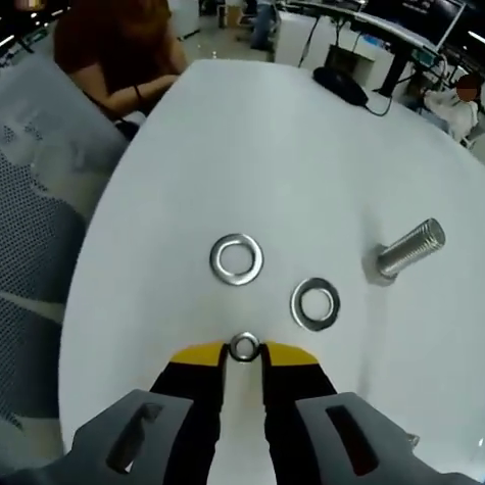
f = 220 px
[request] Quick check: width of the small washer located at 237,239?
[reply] 0.035 m or so.
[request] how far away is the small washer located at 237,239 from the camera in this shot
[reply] Depth: 0.151 m.
